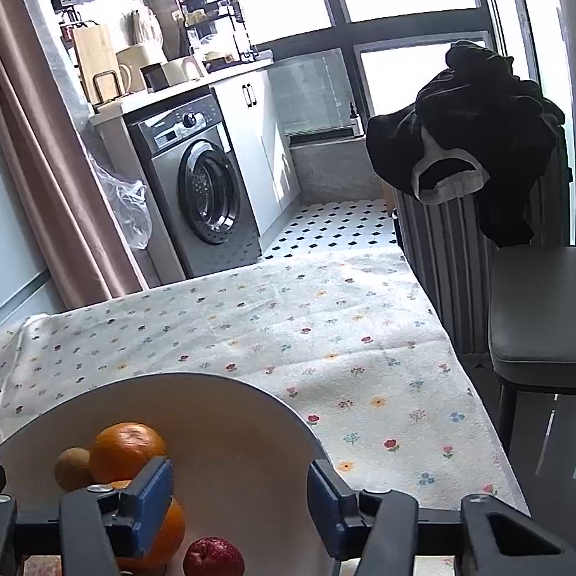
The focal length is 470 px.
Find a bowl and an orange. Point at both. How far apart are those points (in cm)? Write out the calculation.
Bowl: at (240, 450), depth ~ 21.6 cm
Orange: at (123, 447), depth ~ 21.9 cm
Gap in the image plane ~ 5.6 cm
Depth gap = 21.9 - 21.6 = 0.3 cm
Distance = sqrt(gap in the image plane**2 + depth gap**2) = sqrt(5.6**2 + 0.3**2) = 5.6 cm
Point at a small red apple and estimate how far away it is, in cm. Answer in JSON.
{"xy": [211, 564], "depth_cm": 16.9}
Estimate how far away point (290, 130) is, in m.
2.529
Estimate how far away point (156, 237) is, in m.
1.601
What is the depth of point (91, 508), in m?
0.087
